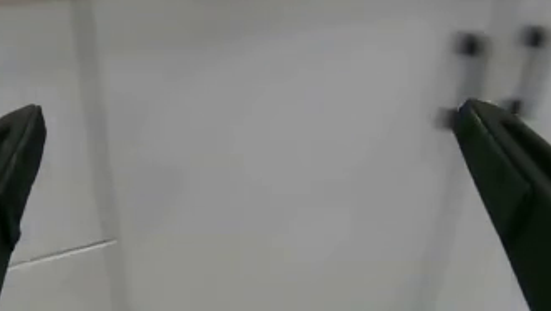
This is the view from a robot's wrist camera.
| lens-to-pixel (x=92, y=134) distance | 411 mm |
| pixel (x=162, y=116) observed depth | 432 mm |
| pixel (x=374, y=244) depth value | 644 mm |
